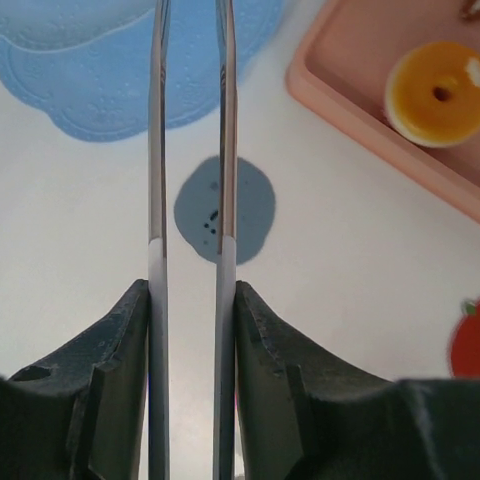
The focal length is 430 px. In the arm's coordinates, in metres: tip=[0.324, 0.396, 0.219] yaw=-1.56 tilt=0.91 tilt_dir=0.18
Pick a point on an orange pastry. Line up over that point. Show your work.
Orange pastry: pixel (440, 84)
Going straight down, the gripper lands at: (248, 260)
Gap right in the picture ~ 0.130 m
Gap up in the picture ~ 0.121 m
Picture right, in the arm's axes = (cos(yaw), sin(yaw)) = (cos(-1.56), sin(-1.56)) = (0.011, -1.000)
Picture up, in the arm's axes = (-sin(yaw), cos(yaw)) = (1.000, 0.011)
Move = gap right * picture right + gap up * picture up = 0.130 * (0.011, -1.000) + 0.121 * (1.000, 0.011) = (0.122, -0.129) m
New position = tip + move = (0.324, 0.396) + (0.122, -0.129) = (0.446, 0.267) m
Distance to move = sqrt(0.122**2 + (-0.129)**2) = 0.178 m
Lined up before moving (within 0.02 m)? 0.178 >= 0.02, so no
